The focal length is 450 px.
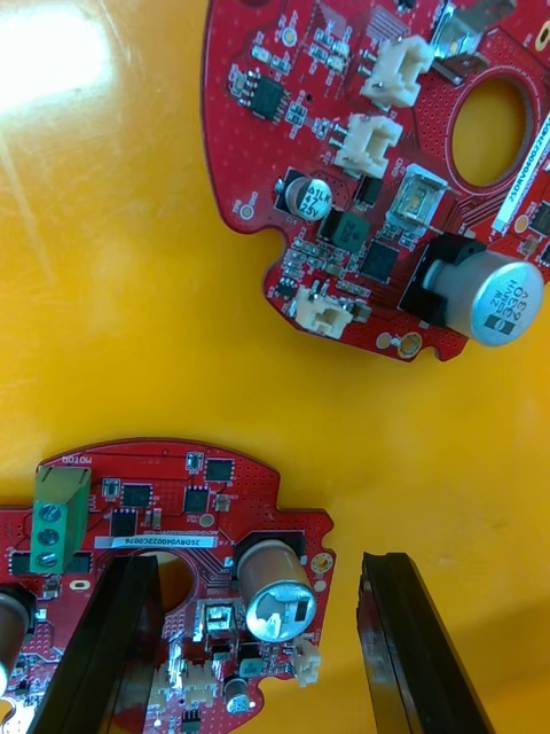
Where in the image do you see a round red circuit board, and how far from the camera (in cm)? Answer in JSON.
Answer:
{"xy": [172, 512], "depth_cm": 10.4}

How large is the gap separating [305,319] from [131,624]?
63 mm

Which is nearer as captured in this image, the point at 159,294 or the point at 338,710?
the point at 159,294

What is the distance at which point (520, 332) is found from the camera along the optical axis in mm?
81

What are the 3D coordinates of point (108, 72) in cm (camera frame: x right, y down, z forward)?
(-2.6, -4.6, 7.3)

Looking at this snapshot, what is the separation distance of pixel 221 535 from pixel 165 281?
0.205ft

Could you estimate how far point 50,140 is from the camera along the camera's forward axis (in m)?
0.07

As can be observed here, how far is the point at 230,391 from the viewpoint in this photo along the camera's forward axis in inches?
3.91

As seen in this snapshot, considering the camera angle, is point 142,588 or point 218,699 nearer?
point 142,588

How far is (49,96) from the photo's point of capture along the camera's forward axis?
0.07 metres

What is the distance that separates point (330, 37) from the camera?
65 mm

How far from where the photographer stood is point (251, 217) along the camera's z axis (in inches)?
2.88

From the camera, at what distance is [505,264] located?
76 millimetres

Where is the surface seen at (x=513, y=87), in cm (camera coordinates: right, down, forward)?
(4.6, -5.0, 8.2)

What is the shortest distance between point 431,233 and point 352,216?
21mm

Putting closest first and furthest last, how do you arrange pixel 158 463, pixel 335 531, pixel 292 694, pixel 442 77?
pixel 442 77 < pixel 158 463 < pixel 335 531 < pixel 292 694

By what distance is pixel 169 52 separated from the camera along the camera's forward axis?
2.89 inches

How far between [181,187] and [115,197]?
1.2cm
